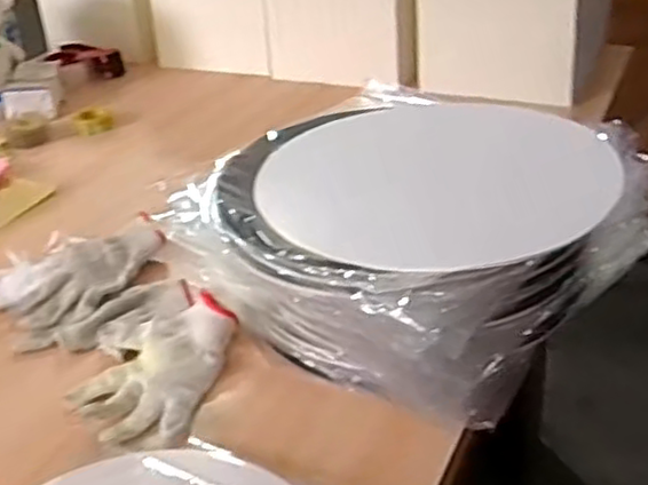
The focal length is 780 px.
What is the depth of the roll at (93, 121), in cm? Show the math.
Endpoints: (73, 121), (114, 121)
Real size ≈ 7.1 cm
Apparent size = 114 - 73 = 41 px
Depth = focal length * real size / apparent size = 780 * 7.1 / 41 = 135.1 cm
